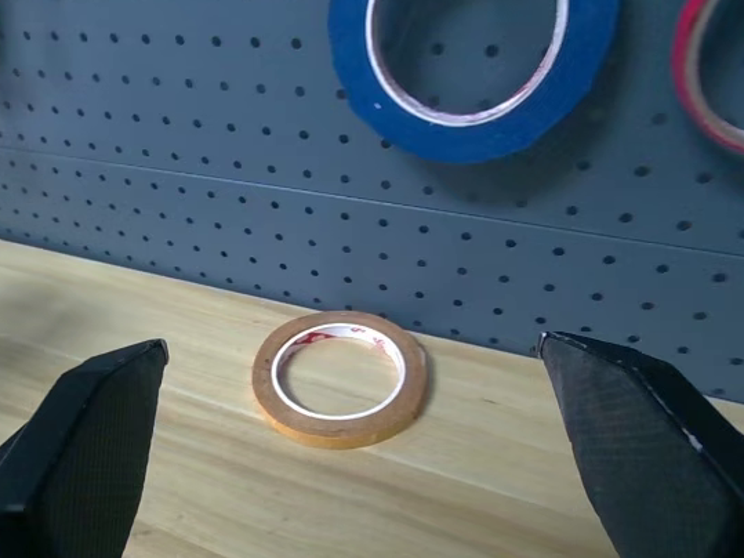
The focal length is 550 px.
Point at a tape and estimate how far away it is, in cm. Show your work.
Location: (318, 430)
Endpoints: (253, 380), (427, 380)
Apparent size = 427 - 253 = 174 px
True size ≈ 10.3 cm
Depth = focal length * true size / apparent size = 550 * 10.3 / 174 = 32.6 cm
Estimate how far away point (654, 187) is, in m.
0.259
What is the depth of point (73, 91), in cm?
38.6
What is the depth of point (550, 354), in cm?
10.2
